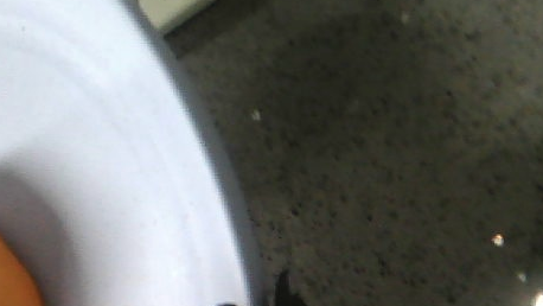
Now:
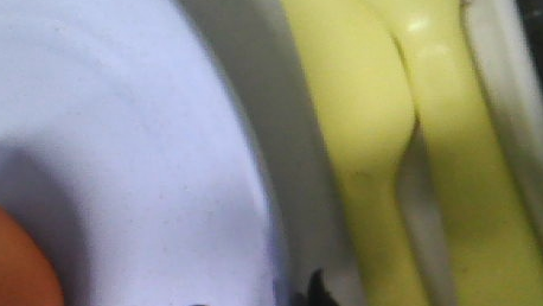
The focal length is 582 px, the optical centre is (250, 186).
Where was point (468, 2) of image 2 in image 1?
out of view
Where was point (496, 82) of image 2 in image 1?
out of view
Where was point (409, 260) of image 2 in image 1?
out of view
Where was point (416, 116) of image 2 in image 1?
out of view
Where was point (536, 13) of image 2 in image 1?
out of view
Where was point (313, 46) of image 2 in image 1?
out of view
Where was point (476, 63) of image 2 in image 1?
out of view
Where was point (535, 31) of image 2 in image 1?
out of view
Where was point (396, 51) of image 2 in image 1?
out of view
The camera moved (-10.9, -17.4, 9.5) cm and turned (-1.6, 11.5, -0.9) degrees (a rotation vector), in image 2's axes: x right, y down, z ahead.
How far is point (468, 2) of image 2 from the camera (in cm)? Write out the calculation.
In image 1: out of view, so can't triangulate
Depth ≈ 11.3 cm
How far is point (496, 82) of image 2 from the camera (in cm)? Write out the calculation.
In image 1: out of view, so can't triangulate
Depth ≈ 11.2 cm
